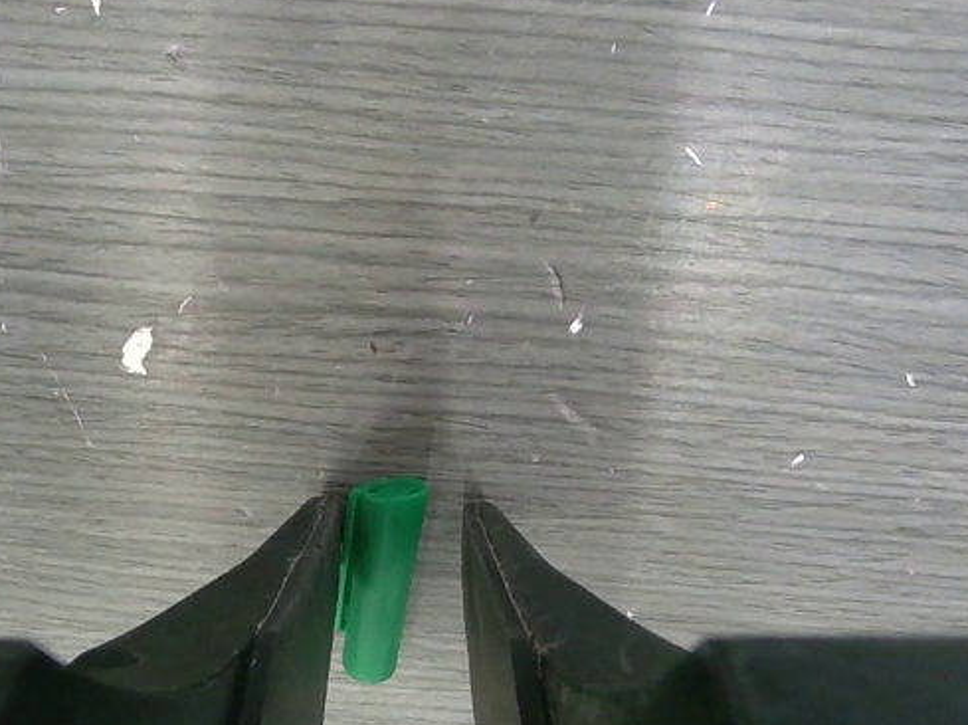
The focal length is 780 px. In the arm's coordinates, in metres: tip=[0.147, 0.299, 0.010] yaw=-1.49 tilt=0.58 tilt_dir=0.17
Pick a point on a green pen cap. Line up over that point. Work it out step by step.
Green pen cap: at (388, 506)
Going straight down, the gripper lands at: (399, 517)
Offset right in the image ≈ -0.002 m
Offset up in the image ≈ 0.006 m
Image right, in the arm's axes = (cos(yaw), sin(yaw)) = (cos(-1.49), sin(-1.49)) = (0.081, -0.997)
Image up, in the arm's axes = (-sin(yaw), cos(yaw)) = (0.997, 0.081)
Move = offset right * image right + offset up * image up = -0.002 * (0.081, -0.997) + 0.006 * (0.997, 0.081) = (0.006, 0.002) m
New position = tip + move = (0.147, 0.299) + (0.006, 0.002) = (0.153, 0.301) m
Length of the move = sqrt(0.006^2 + 0.002^2) = 0.006 m
Already lined up (within 0.02 m)? 0.006 < 0.02, so yes
